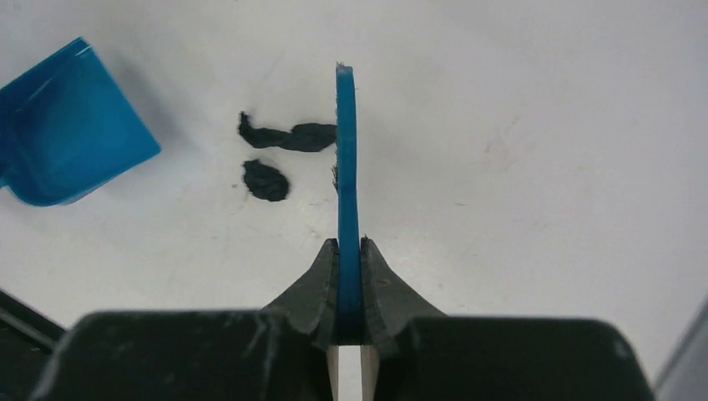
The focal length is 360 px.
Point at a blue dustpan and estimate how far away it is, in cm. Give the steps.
Pixel: (77, 138)
Endpoints: (21, 76), (94, 188)
Size in pixels = sqrt((94 - 21)**2 + (188 - 76)**2) = 134 px
Physical size ~ 13.2 cm
Depth = focal length * physical size / size in pixels = 360 * 13.2 / 134 = 35.5 cm
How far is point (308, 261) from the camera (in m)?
0.39
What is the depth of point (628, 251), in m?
0.39
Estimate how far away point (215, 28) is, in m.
0.39
